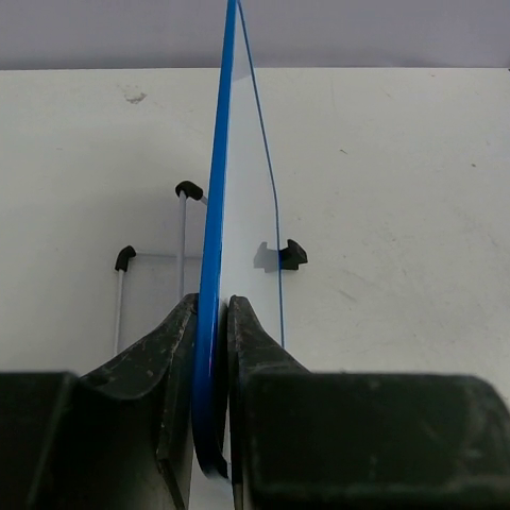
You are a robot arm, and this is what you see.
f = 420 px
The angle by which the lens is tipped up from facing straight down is 37°.
